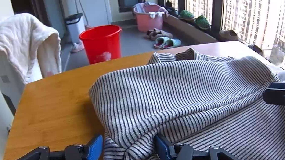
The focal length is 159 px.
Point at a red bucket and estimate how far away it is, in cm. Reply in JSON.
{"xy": [101, 43], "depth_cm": 109.0}
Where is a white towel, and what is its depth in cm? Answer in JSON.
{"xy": [19, 44], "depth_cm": 27.6}
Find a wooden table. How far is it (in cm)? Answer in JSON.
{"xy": [53, 103], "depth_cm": 24.3}
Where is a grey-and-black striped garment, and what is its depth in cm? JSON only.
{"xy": [180, 95], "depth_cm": 17.9}
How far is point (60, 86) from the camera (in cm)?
27.6
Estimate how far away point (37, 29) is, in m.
0.295
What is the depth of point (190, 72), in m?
0.196
